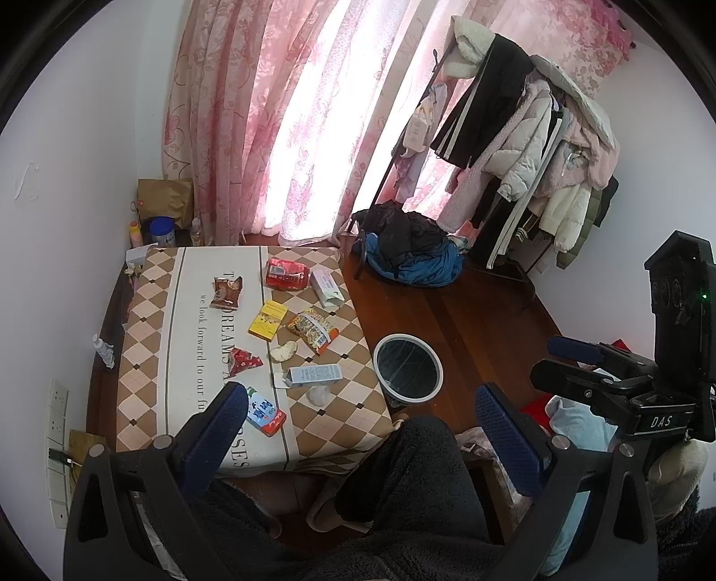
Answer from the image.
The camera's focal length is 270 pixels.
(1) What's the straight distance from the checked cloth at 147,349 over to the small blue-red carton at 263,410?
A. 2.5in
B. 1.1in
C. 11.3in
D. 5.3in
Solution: C
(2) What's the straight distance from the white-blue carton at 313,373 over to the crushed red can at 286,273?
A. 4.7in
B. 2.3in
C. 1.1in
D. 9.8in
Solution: D
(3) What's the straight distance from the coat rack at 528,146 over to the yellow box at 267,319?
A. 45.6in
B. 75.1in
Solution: A
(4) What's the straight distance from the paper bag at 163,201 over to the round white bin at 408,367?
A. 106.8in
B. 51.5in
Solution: B
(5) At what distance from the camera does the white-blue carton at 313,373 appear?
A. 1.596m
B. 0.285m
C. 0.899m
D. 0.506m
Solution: D
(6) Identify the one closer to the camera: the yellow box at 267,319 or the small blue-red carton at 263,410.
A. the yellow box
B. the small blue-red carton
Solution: B
